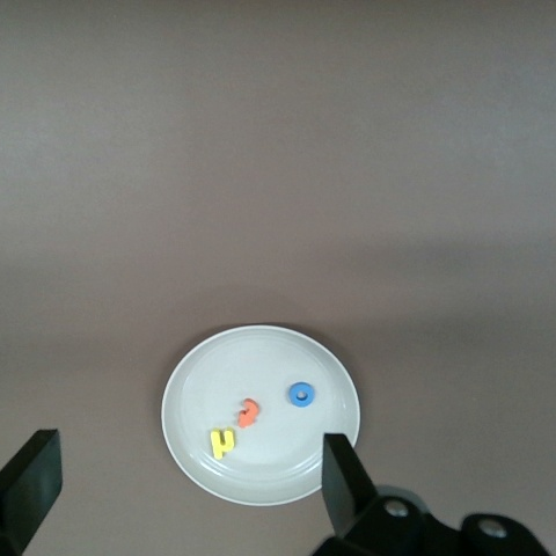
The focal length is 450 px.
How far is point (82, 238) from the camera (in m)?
0.446
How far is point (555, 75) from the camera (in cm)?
39.0
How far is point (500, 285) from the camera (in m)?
0.428
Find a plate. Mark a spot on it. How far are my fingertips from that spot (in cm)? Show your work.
Where the fingertips would meet: pixel (195, 443), depth: about 16.4 cm
Plate: pixel (257, 361), depth: about 45.6 cm
Ahead = object depth - fingertip depth = 45.6 - 16.4 = 29.2 cm
Right of the fingertips: about 4.4 cm
Down from the fingertips: about 2.4 cm
Straight-line distance = sqrt(ahead^2 + right^2 + down^2) = sqrt(29.2^2 + 4.4^2 + 2.4^2) = 29.6 cm
